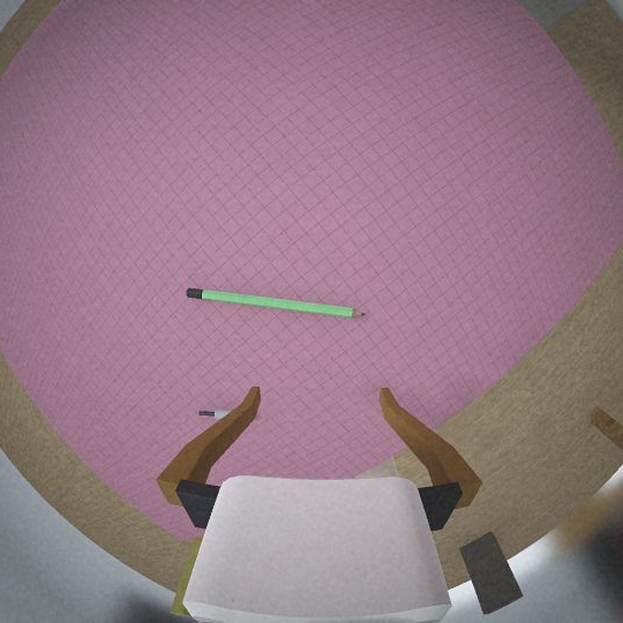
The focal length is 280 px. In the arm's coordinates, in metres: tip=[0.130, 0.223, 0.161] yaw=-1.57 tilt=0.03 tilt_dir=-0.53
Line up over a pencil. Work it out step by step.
Pencil: at (272, 302)
Going straight down, the gripper lands at: (318, 338)
Error right in the image ≈ -0.035 m
Error up in the image ≈ 0.031 m
Image right, in the arm's axes = (cos(yaw), sin(yaw)) = (cos(-1.57), sin(-1.57)) = (0.001, -1.000)
Image up, in the arm's axes = (-sin(yaw), cos(yaw)) = (1.000, 0.001)
Move = error right × image right + error up × image up = -0.035 × (0.001, -1.000) + 0.031 × (1.000, 0.001) = (0.031, 0.035) m
Target = tip + move = (0.130, 0.223) + (0.031, 0.035) = (0.161, 0.258) m
Length of the move = √(0.031² + 0.035²) = 0.047 m
Lined up before moving (within 0.02 m)? 0.047 ≥ 0.02, so no
